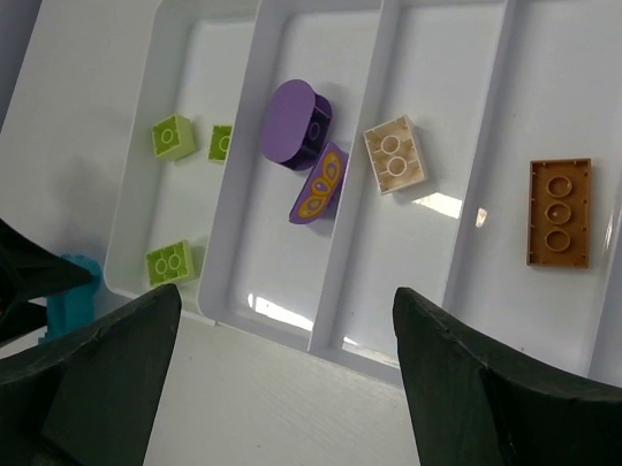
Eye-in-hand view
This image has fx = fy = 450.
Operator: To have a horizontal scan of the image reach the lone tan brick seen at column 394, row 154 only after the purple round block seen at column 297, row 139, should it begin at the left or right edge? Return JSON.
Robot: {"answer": "left"}
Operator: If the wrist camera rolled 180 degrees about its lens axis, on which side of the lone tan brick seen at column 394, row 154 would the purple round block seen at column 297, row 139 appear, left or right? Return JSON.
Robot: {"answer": "right"}
